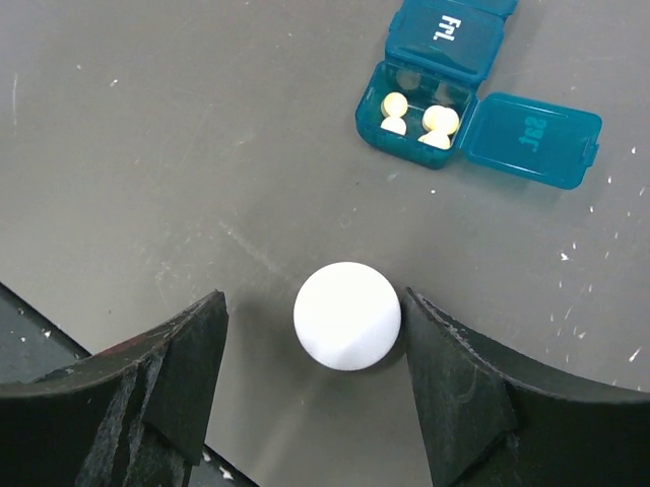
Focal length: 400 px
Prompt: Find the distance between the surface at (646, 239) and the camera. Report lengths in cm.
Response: 14.9 cm

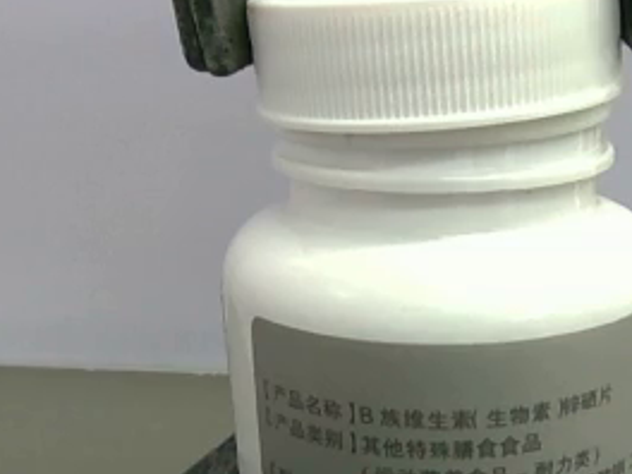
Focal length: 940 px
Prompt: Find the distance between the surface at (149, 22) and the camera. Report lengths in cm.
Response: 77.1 cm

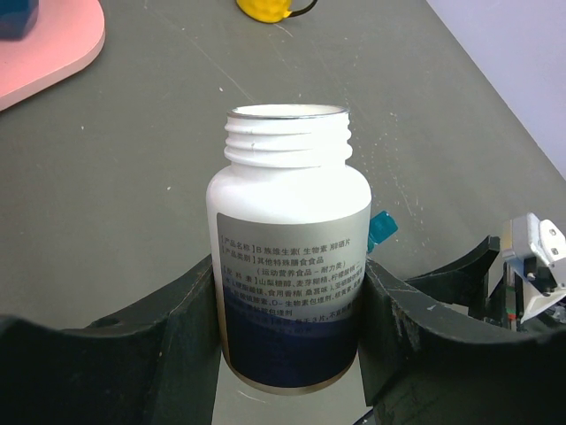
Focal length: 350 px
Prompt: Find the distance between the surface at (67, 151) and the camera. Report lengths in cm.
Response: 33.5 cm

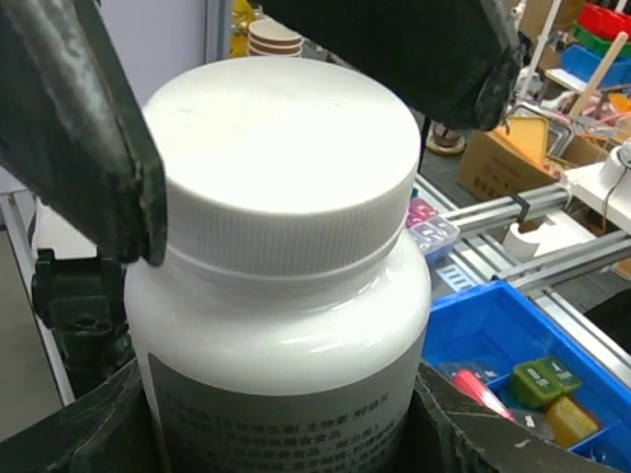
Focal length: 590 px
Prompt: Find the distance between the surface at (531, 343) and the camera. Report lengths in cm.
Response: 60.0 cm

